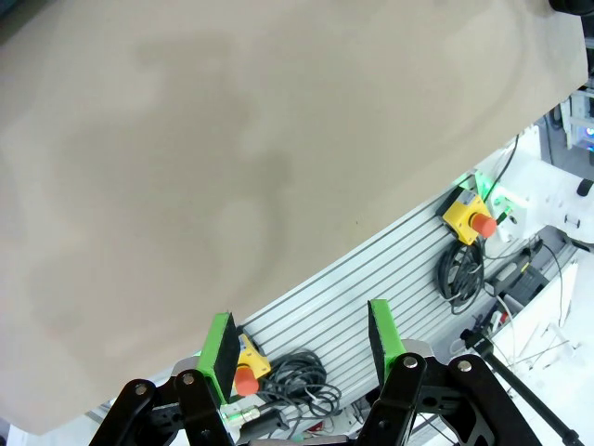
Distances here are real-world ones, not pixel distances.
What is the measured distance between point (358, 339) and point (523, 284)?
2.219m

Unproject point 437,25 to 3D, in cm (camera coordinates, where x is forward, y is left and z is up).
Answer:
(30.5, -15.5, 22.5)

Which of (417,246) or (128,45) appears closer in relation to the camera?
(128,45)

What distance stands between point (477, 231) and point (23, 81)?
661 millimetres

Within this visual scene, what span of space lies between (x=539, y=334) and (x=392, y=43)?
0.984 metres

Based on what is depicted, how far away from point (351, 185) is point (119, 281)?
258mm

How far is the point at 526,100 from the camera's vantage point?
398mm

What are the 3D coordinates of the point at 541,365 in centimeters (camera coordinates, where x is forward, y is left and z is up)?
(75.8, -72.5, -40.9)

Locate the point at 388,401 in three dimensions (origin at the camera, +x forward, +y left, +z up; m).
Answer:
(0.080, -0.024, -0.046)

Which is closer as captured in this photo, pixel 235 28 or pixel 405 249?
pixel 235 28

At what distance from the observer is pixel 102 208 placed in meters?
0.267

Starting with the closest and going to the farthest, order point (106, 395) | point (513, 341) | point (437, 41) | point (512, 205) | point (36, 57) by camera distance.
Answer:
point (36, 57)
point (437, 41)
point (106, 395)
point (512, 205)
point (513, 341)

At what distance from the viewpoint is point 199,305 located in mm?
343

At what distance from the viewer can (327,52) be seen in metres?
0.282

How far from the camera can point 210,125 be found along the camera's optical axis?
275 millimetres

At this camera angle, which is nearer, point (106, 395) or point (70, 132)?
point (70, 132)

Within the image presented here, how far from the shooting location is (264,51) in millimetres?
263

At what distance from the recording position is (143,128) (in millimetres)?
254

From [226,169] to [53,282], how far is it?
0.694 feet

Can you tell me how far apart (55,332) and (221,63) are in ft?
1.073

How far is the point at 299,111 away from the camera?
0.297 meters

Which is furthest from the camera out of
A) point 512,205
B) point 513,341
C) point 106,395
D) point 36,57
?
point 513,341

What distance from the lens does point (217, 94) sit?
0.872ft
